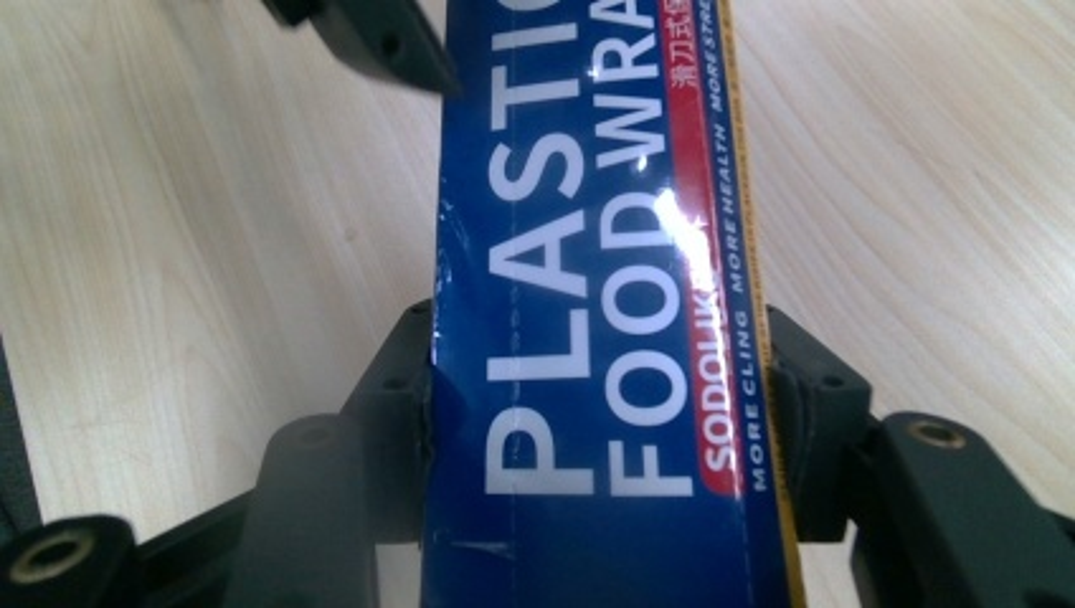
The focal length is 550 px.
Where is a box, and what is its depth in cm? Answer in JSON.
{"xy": [607, 495], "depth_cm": 5.9}
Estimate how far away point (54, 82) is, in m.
0.28
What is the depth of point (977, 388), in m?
0.22
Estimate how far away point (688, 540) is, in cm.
5.7
